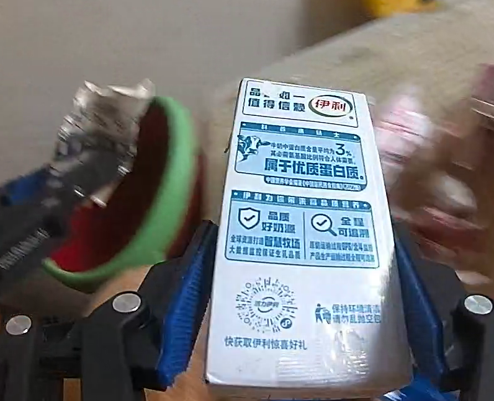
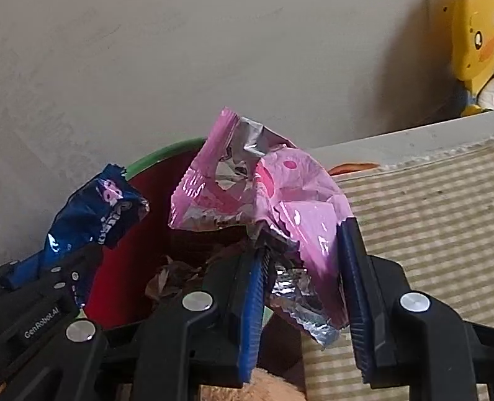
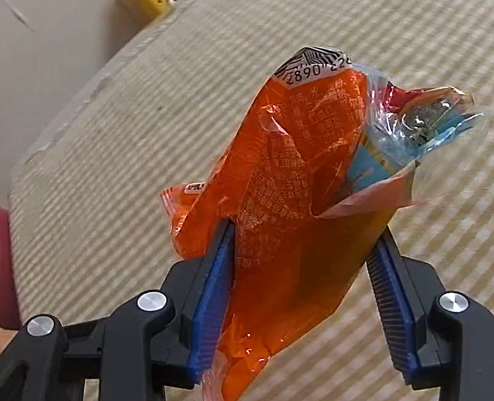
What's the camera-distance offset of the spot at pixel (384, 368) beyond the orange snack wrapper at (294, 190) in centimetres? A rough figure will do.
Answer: 5 cm
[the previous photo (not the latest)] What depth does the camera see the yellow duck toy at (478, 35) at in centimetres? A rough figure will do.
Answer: 55 cm
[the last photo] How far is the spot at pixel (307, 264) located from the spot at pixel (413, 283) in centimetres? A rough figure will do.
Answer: 3 cm
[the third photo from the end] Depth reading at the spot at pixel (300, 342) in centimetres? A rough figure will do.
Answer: 9 cm
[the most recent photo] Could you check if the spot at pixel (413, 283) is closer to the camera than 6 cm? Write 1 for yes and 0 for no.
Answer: 0
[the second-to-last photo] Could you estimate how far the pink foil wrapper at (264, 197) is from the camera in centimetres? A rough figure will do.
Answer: 11 cm
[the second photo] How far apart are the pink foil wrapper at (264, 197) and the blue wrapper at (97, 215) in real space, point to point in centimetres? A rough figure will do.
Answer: 17 cm
